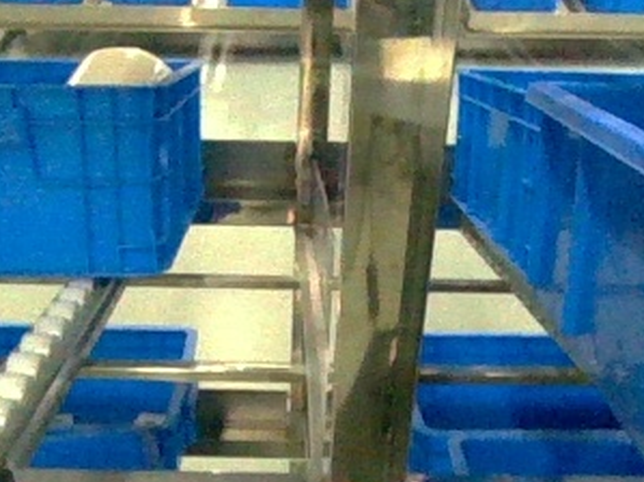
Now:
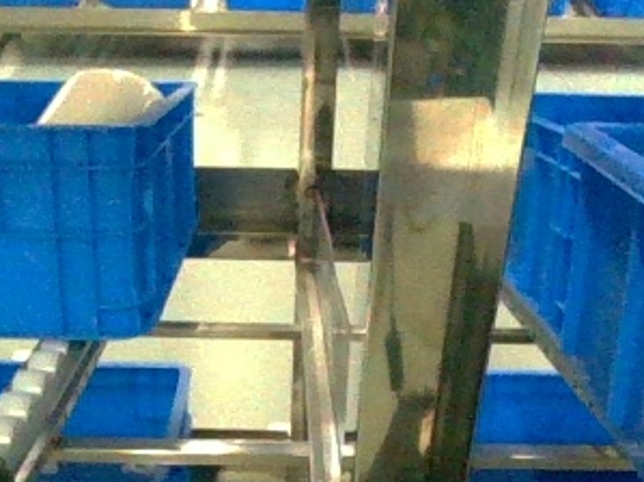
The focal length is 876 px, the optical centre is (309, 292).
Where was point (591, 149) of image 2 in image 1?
[546, 99]
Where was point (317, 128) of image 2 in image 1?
[313, 106]
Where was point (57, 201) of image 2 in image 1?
[84, 152]
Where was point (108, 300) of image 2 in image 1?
[130, 240]
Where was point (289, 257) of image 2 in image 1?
[288, 223]
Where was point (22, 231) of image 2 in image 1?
[54, 179]
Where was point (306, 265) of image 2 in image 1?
[304, 230]
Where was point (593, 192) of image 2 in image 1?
[550, 140]
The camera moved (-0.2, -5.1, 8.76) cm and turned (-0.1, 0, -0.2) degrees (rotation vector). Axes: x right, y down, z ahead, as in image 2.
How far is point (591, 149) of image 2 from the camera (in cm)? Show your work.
Same point in image 1: (546, 99)
Lens distortion: small
Corrected for the turn = (546, 99) rotated by (0.1, 0, 0.2) degrees = (547, 98)
Shift in y = 98 - 149 = -51 px
Pixels from centre = 98 - 292 = -194 px
Depth = (focal length × move down - pixels from centre × move ahead) / shift = (876 × (-5.1) - (-194) × 8.76) / (-51) = (-4467.6 - (-1699.44)) / (-51) = -2768.16 / (-51) = 54.3 cm
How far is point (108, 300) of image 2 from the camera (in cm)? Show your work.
Same point in image 1: (130, 240)
Lens distortion: small
Corrected for the turn = (130, 240) rotated by (0.1, 0, 0.2) degrees = (130, 238)
Shift in y = 238 - 300 = -62 px
Pixels from centre = 238 - 292 = -54 px
Depth = (focal length × move down - pixels from centre × move ahead) / shift = (876 × (-5.1) - (-54) × 8.76) / (-62) = (-4467.6 - (-473.04)) / (-62) = -3994.56 / (-62) = 64.4 cm
